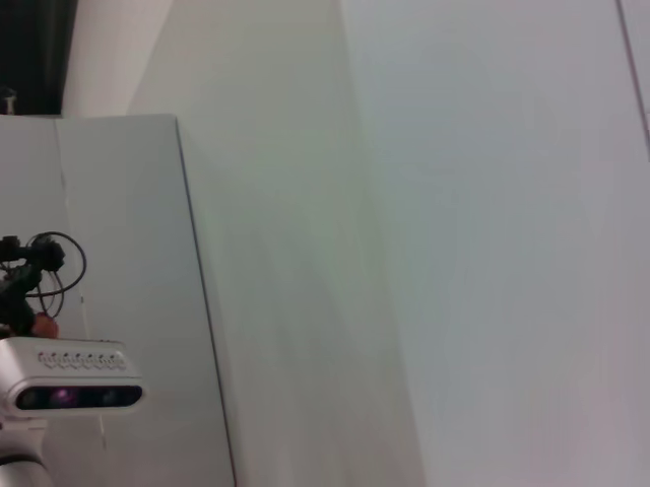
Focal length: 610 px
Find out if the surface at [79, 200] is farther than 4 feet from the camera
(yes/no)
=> Yes.
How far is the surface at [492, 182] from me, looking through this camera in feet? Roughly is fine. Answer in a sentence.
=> The distance between the lens and the surface at [492, 182] is 2 feet.
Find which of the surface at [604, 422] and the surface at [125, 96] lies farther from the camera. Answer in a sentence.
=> Ranking the surface at [604, 422] and the surface at [125, 96] by depth, the farther comes out as the surface at [125, 96].
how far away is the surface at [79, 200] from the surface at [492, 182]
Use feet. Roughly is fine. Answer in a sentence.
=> The distance of the surface at [492, 182] from the surface at [79, 200] is about 4 feet.
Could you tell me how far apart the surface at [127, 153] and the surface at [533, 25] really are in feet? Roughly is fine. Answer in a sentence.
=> The direct distance between the surface at [127, 153] and the surface at [533, 25] works out to 5 feet.
